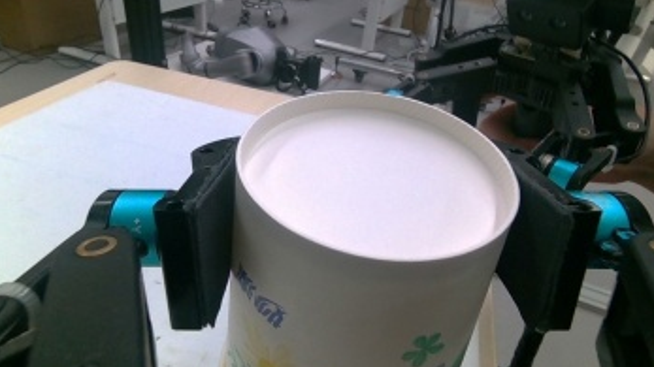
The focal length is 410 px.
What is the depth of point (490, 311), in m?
0.303
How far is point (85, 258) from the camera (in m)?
0.063
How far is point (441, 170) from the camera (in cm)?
8.8
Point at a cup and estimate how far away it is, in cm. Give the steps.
Pixel: (377, 196)
Endpoints: (235, 236), (498, 253)
Size in pixels = sqrt((498 - 235)**2 + (253 - 236)**2) = 264 px
Real size ~ 5.0 cm
Distance from the camera = focal length * real size / size in pixels = 410 * 5.0 / 264 = 7.8 cm
